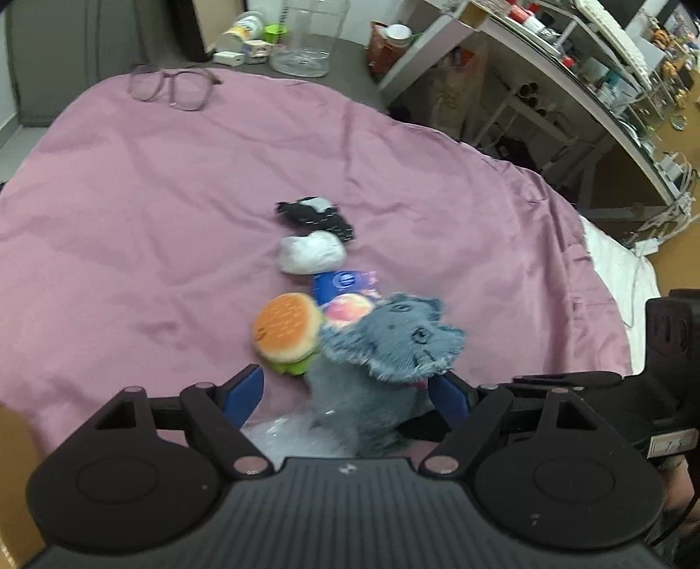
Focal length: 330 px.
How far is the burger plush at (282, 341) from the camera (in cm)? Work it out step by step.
Physical size: about 5.4 cm
Edge pixels: (275, 371), (296, 292)
Size in the image = sqrt((296 - 275)^2 + (371 - 292)^2) = 82 px
Distance from the camera = focal length * physical size / size in the image = 330 * 5.4 / 82 = 21.7 cm
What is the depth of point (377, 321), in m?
0.153
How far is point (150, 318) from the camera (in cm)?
20.1
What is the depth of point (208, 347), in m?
0.208
